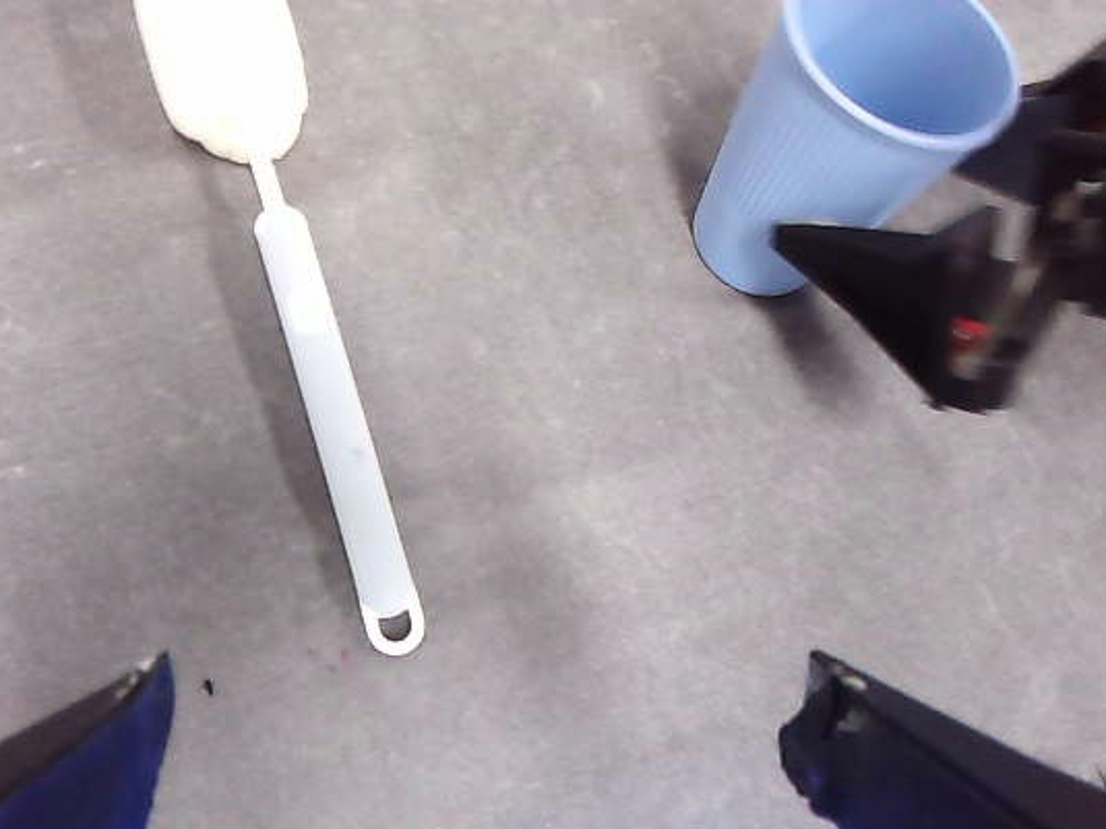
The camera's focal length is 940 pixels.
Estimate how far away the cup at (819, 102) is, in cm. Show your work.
Actual size ≈ 7.6 cm
Endpoints: (771, 38), (900, 208)
Size in the image = √((900 − 771)² + (208 − 38)²) = 213 px
Depth = focal length × actual size ÷ size in the image = 940 × 7.6 ÷ 213 = 33.5 cm
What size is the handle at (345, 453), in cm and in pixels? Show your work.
Actual size ≈ 16.9 cm
Endpoints: (275, 203), (403, 655)
Size in the image = √((403 − 275)² + (655 − 203)²) = 470 px
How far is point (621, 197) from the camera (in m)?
0.400
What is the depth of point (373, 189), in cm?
37.8
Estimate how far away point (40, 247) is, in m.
0.340
